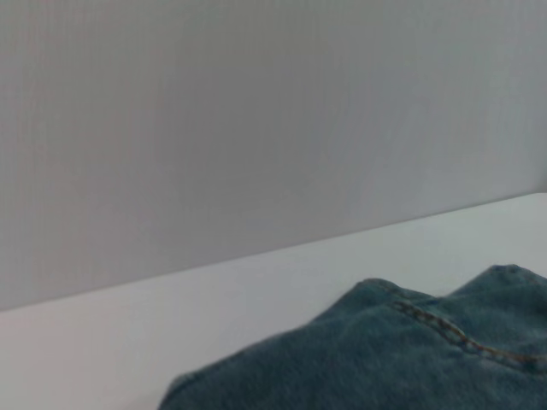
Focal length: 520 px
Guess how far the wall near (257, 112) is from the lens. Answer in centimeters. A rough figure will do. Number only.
39
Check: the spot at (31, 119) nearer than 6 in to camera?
no
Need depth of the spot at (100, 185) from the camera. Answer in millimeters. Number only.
340
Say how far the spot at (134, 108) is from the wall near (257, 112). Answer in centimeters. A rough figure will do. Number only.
10
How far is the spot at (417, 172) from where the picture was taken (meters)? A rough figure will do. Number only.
0.53
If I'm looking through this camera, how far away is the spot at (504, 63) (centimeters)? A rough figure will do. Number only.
54
